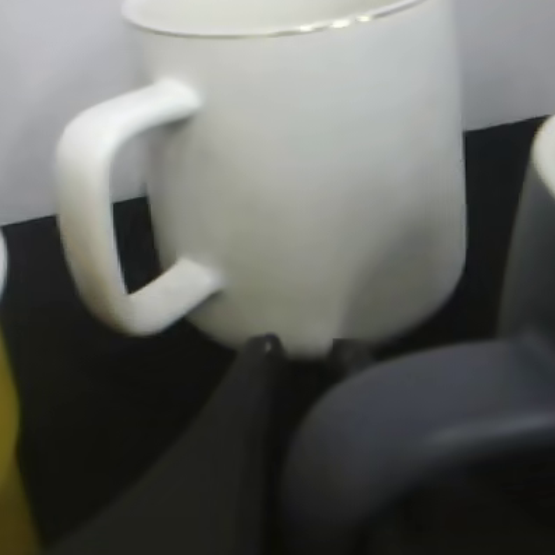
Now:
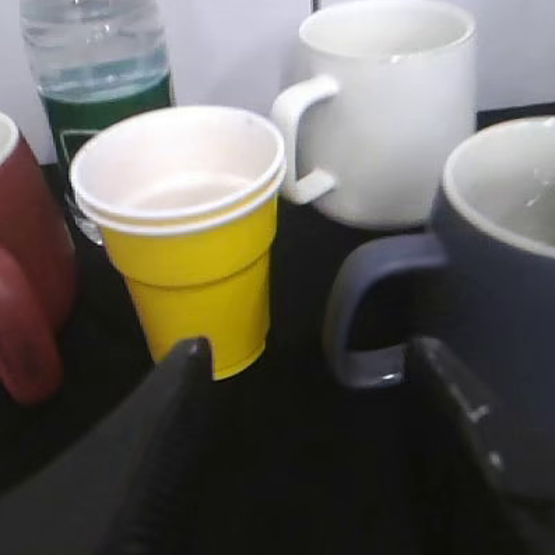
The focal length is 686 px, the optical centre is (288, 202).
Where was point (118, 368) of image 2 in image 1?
out of view
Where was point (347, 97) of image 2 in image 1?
[219, 113]
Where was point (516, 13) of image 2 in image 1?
out of view
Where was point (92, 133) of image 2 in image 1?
out of view
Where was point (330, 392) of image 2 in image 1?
out of view
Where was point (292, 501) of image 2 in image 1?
out of view
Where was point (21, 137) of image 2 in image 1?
out of view
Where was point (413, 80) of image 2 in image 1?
[343, 64]
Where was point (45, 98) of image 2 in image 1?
out of view
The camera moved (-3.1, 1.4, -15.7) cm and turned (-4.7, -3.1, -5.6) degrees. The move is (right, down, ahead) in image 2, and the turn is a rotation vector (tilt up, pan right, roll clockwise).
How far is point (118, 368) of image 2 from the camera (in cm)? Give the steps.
Same point in image 1: out of view, so can't triangulate
Depth by eye: about 27.3 cm
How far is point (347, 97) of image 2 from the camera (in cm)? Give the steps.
Same point in image 1: (219, 113)
Lens distortion: small
With the camera's turn undone = (219, 113) rotated by (4.7, 3.1, 5.6) degrees = (267, 51)
Shift in x = 267 - 347 = -80 px
Pixels from centre = 267 - 288 = -21 px
Depth = (focal length * move right - pixels from centre * move ahead) / shift = (686 * (-3.1) - (-21) * (-15.7)) / (-80) = (-2126.6 - 329.7) / (-80) = -2456.3 / (-80) = 30.7 cm
